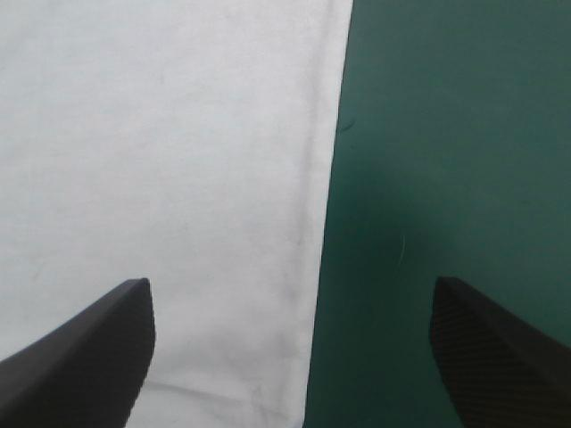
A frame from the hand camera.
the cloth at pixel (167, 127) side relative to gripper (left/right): Left.
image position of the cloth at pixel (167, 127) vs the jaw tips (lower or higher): Higher.
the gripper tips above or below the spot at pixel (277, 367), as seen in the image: Above.
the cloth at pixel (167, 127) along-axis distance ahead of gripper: 4.9 inches.
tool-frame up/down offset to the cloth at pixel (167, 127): 1.0 inches up.
